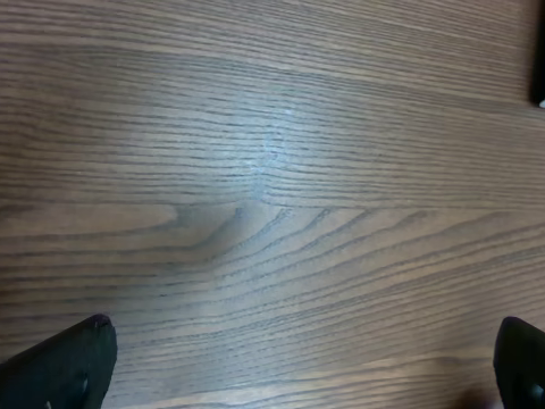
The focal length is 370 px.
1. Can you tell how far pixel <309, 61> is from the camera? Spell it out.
Twenty-four centimetres
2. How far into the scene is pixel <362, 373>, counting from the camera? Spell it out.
Twenty-eight centimetres
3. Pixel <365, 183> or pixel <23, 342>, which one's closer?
Pixel <23, 342>
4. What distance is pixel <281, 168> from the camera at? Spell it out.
Twenty-four centimetres
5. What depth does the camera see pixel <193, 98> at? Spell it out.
Twenty-two centimetres
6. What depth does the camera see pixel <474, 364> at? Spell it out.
Thirty-one centimetres
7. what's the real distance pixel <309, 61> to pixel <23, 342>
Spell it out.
Twenty-four centimetres
